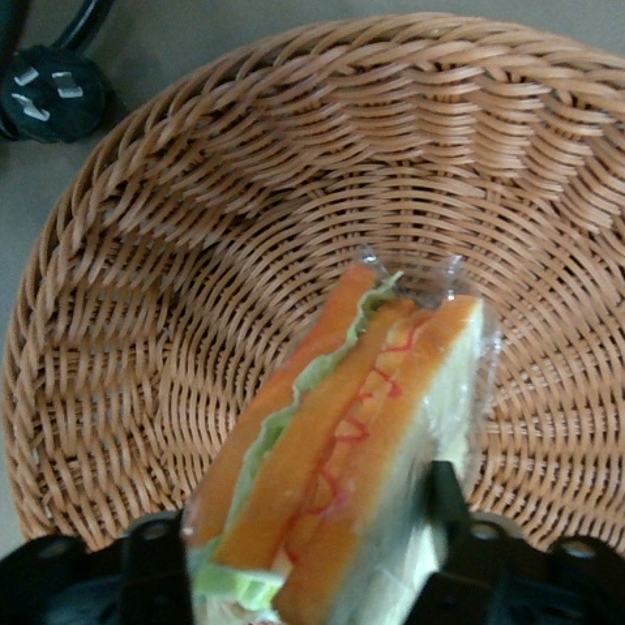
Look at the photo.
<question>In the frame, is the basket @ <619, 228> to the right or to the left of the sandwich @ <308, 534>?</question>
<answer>Right</answer>
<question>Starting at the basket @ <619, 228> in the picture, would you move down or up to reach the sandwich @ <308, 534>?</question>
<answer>Down</answer>
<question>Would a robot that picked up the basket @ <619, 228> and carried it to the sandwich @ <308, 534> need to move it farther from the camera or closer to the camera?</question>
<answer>Closer</answer>
